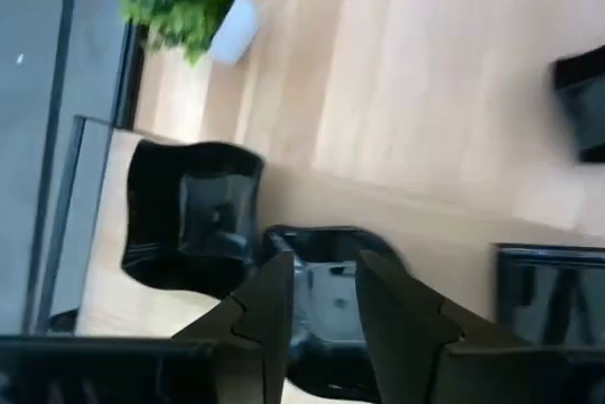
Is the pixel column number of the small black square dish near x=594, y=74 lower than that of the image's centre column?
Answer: no
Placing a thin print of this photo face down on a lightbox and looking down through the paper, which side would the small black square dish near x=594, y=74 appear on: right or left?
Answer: left
